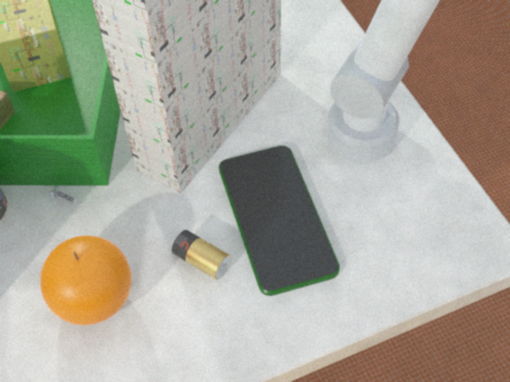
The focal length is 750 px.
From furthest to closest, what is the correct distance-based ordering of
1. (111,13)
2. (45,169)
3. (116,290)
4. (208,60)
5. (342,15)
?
(342,15)
(45,169)
(208,60)
(116,290)
(111,13)

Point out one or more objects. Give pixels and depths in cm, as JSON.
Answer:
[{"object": "battery", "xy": [201, 254], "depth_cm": 68.0}]

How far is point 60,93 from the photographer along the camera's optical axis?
0.828 metres

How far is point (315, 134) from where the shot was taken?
78.9 centimetres

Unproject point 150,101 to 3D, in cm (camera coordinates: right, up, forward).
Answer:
(-9.0, 7.7, 65.0)

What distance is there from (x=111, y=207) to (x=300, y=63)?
0.273m

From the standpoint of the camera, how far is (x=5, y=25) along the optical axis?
2.587 feet

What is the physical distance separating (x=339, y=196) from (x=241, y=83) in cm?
15.0

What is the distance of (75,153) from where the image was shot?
0.715 meters

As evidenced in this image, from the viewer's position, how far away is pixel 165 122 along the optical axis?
2.171 ft

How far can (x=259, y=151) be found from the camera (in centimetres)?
76.8

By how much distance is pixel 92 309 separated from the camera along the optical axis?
2.054ft

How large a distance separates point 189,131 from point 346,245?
7.17 inches

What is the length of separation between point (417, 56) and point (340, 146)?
123.3cm

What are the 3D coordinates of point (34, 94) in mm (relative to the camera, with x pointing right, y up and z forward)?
(-242, 106, 828)

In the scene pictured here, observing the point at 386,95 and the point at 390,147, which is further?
the point at 390,147

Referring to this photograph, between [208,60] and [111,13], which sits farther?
[208,60]

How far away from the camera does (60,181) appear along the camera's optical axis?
0.753 m
